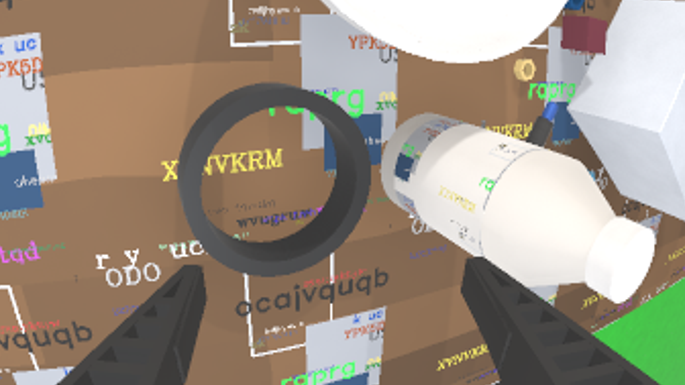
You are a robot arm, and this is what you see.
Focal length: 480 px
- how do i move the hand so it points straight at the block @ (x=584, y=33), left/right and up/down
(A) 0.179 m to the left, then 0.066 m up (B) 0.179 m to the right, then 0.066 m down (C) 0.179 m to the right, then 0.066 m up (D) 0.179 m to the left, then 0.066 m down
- C
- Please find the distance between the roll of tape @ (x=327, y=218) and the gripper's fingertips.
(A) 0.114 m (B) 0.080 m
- A
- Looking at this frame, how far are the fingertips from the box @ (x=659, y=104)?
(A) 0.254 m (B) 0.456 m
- A
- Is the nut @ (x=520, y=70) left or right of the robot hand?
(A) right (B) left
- A
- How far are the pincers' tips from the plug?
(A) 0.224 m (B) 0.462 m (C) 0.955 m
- A
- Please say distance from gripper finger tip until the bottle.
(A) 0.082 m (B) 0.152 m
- A
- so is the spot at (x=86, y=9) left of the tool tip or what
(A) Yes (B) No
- A
